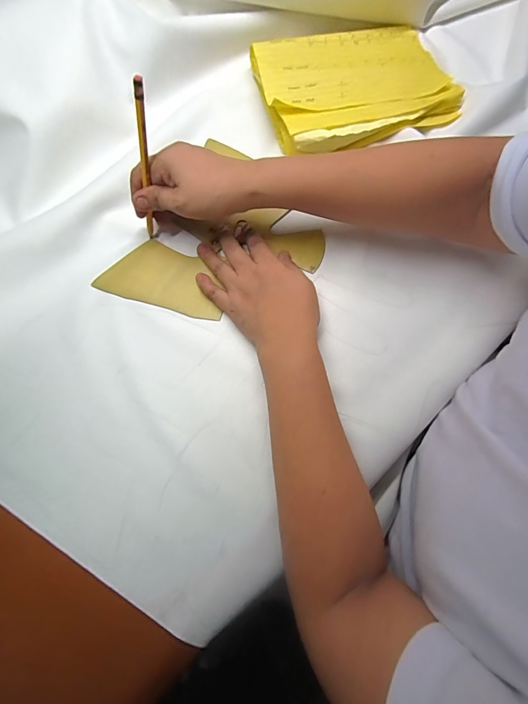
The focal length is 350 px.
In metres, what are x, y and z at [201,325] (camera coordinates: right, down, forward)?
(-0.066, -0.028, 0.375)

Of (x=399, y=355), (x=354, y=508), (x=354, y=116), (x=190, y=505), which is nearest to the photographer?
(x=354, y=508)

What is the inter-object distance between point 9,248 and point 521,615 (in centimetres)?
51.3

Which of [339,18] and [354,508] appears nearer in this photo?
[354,508]

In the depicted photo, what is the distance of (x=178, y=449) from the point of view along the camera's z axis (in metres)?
0.338

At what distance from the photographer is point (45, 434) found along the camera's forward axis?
0.351m

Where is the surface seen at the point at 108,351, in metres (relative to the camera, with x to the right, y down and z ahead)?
(-0.164, 0.000, 0.373)

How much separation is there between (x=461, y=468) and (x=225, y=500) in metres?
0.194

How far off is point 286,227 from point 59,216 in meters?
0.257

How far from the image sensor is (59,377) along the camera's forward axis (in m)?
0.367

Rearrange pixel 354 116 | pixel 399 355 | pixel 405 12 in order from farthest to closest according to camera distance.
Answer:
pixel 405 12
pixel 354 116
pixel 399 355

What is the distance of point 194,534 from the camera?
31.4 centimetres

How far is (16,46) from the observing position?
0.373 meters

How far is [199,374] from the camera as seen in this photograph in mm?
360

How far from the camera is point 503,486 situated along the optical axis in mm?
211

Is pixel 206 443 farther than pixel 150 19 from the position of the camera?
No

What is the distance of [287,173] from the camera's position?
316 mm

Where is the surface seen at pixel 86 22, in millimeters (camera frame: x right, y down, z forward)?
(-199, -368, 395)

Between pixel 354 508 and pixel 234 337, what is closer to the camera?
pixel 354 508

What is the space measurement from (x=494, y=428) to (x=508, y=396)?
0.081 feet

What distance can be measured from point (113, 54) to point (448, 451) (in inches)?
21.74

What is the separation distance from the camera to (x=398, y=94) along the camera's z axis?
1.365 feet

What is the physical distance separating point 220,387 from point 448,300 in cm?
25.0
